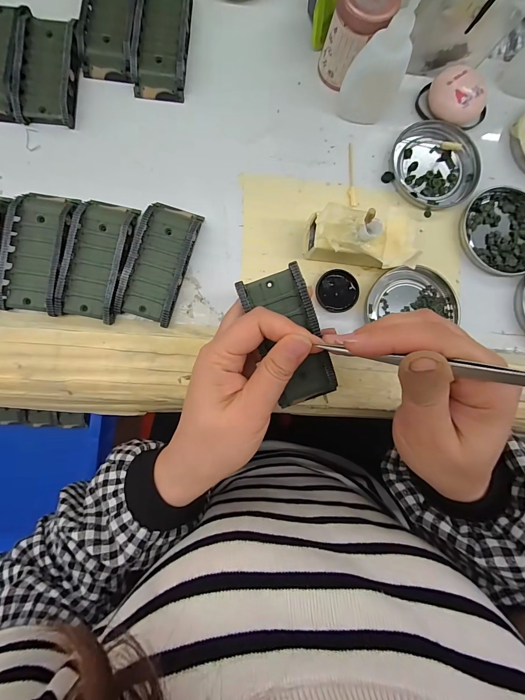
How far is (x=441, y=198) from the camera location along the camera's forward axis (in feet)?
0.926

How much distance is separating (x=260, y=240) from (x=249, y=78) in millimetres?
150

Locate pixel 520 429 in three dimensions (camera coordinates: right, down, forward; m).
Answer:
(0.232, 0.070, 0.305)

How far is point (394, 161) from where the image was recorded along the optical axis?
28.0 cm

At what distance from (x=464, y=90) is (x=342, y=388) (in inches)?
10.81

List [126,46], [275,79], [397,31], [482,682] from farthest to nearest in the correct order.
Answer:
[275,79]
[126,46]
[397,31]
[482,682]

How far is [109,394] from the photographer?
254 mm

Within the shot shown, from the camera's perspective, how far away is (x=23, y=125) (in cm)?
24.5

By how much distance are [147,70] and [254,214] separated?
149mm

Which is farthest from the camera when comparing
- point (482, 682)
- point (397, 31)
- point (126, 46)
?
point (126, 46)

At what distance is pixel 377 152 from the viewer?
0.277m

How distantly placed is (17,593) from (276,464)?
217mm

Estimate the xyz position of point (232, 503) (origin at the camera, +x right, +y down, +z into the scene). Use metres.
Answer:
(-0.023, 0.114, 0.251)

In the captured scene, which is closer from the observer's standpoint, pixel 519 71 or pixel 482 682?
pixel 482 682

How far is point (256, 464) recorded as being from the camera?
13.11 inches

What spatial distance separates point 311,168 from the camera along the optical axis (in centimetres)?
27.4

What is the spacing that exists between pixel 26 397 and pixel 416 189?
0.379m

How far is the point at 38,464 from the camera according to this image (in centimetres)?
53.6

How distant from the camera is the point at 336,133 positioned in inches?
10.81

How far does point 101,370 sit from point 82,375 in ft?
0.051

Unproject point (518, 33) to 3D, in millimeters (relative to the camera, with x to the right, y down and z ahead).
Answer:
(244, -302, 287)

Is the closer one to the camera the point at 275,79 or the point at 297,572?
the point at 297,572

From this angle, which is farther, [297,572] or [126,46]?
[126,46]
